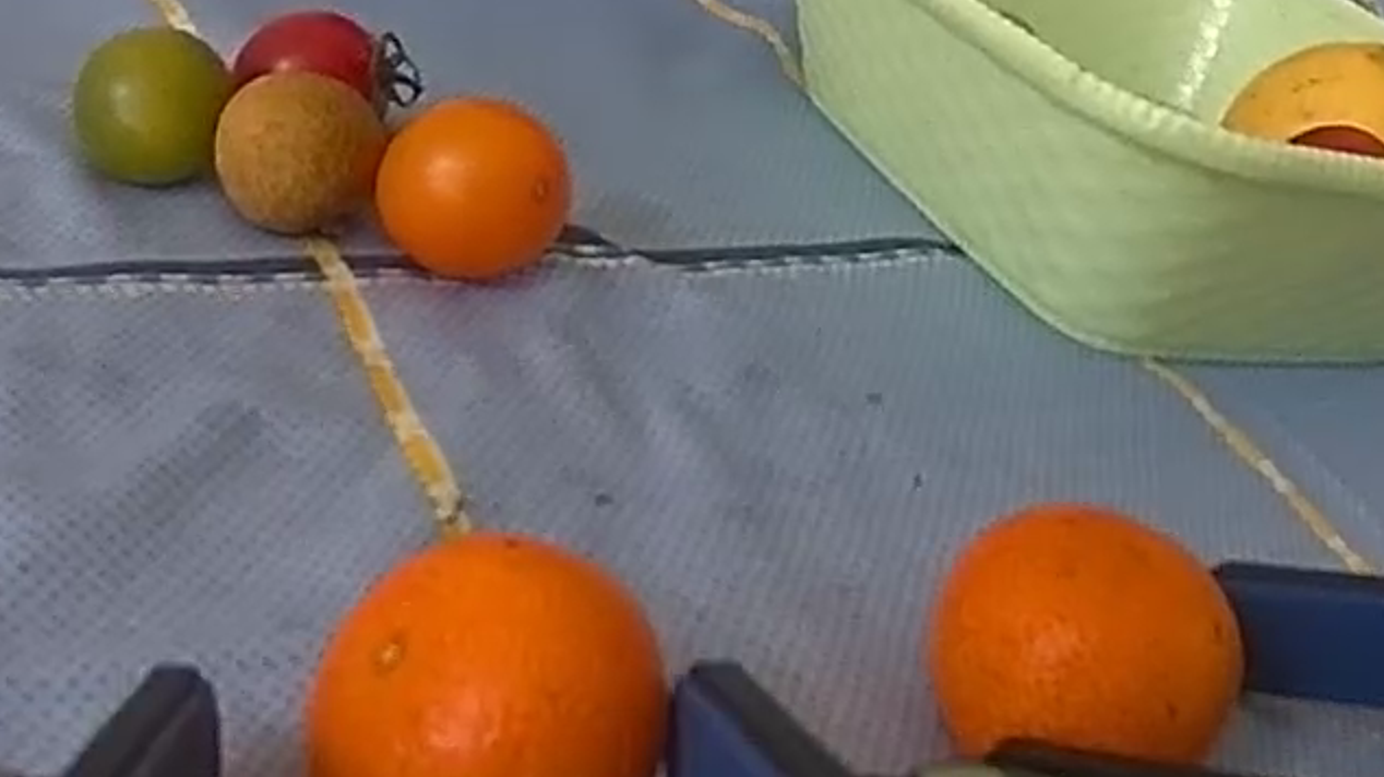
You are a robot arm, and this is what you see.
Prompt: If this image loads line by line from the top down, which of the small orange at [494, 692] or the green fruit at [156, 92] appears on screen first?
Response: The green fruit.

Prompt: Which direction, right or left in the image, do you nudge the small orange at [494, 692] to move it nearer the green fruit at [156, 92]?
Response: Left.

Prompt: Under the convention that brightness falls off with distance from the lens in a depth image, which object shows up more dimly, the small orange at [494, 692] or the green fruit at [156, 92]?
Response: The green fruit.

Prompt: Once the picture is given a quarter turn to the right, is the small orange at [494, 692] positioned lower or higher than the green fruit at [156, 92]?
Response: Lower.

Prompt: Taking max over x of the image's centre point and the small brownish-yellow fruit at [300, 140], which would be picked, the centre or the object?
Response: The centre.

